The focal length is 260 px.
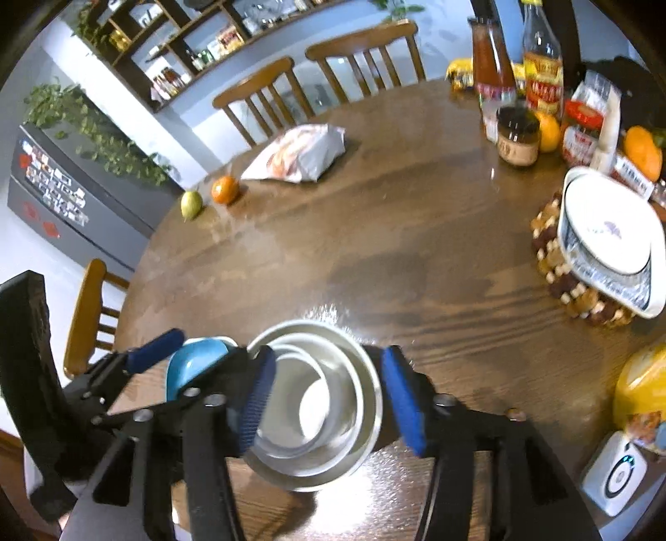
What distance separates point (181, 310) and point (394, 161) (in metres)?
0.432

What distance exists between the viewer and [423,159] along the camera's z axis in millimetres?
320

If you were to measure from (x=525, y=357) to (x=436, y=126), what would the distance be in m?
0.373

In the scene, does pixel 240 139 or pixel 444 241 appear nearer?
pixel 444 241

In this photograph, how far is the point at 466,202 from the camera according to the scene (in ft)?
0.856

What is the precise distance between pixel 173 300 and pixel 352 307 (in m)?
0.363

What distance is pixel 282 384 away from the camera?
215 millimetres

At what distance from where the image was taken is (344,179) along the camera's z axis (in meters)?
0.368

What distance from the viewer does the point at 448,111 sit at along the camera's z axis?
35.2 cm

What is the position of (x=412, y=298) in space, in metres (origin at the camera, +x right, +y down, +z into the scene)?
(0.080, 0.013, 0.242)

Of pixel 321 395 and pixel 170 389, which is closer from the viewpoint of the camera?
pixel 321 395

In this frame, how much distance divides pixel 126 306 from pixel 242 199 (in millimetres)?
464

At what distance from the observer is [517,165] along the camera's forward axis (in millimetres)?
237

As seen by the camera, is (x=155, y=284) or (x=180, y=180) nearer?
(x=155, y=284)

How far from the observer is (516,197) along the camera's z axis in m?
0.234

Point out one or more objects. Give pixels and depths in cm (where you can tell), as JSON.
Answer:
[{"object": "steel bowls", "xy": [316, 412], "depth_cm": 21.7}, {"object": "yellow box", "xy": [641, 387]}, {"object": "beaded trivet", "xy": [554, 266]}]

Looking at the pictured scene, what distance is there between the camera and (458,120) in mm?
332

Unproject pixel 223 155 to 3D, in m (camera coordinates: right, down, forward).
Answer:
(-0.687, -0.830, 1.392)
